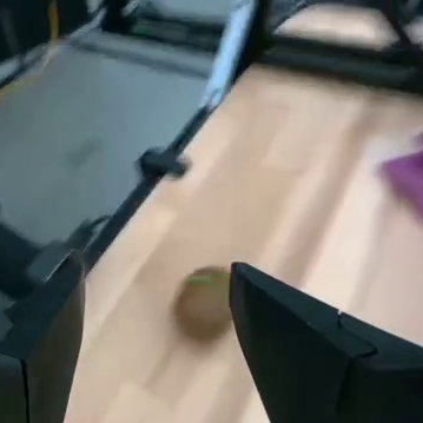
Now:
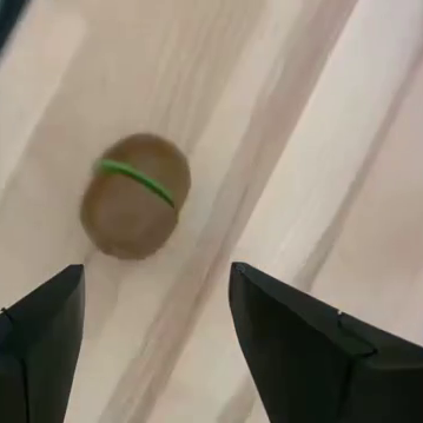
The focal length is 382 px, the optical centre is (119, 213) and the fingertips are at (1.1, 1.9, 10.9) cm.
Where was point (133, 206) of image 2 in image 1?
[209, 306]
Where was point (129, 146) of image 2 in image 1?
[207, 270]
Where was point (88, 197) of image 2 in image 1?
[178, 300]
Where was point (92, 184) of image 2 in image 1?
[181, 293]
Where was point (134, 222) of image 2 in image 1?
[209, 312]
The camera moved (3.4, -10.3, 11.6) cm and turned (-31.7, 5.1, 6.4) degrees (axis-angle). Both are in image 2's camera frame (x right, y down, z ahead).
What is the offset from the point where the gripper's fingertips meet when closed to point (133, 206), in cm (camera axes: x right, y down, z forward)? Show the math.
Match in image 1: (209, 306)
Lens distortion: small
Without the rotation = (209, 306) rotated by (31.7, -5.1, -6.4) degrees = (173, 80)
Shift in y = 80 - 206 = -126 px
Pixels from centre = 80 - 213 = -133 px
Depth = (focal length × move down - pixels from centre × move ahead) / shift = (382 × (-10.3) - (-133) × 11.6) / (-126) = (-3934.6 - (-1542.8)) / (-126) = -2391.8 / (-126) = 19.0 cm
Right of the camera = (x - centre x) × depth / focal length = (133 - 119) × 19.0 / 382 = 0.7 cm
Down from the camera = (y - centre y) × depth / focal length = (206 - 213) × 19.0 / 382 = -0.3 cm
From the fingertips = (right, down, depth) - fingertips = (0.7, -0.3, 19.0) - (1.1, 1.9, 10.9) = (-0.4, -2.2, 8.1) cm
If I closed now, would that point be between the fingertips? no
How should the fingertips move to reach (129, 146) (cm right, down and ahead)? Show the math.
Match in image 1: (207, 270)
Lens distortion: small
Without the rotation = (207, 270) rotated by (31.7, -5.1, -6.4) degrees = (170, 41)
Shift in y = 41 - 146 = -105 px
Pixels from centre = 41 - 213 = -172 px
Depth = (focal length × move down - pixels from centre × move ahead) / shift = (382 × (-10.3) - (-172) × 11.6) / (-105) = (-3934.6 - (-1995.2)) / (-105) = -1939.4 / (-105) = 18.5 cm
Right of the camera = (x - centre x) × depth / focal length = (129 - 119) × 18.5 / 382 = 0.5 cm
Down from the camera = (y - centre y) × depth / focal length = (146 - 213) × 18.5 / 382 = -3.2 cm
From the fingertips = (right, down, depth) - fingertips = (0.5, -3.2, 18.5) - (1.1, 1.9, 10.9) = (-0.6, -5.1, 7.6) cm
If I closed now, would that point be between the fingertips? no
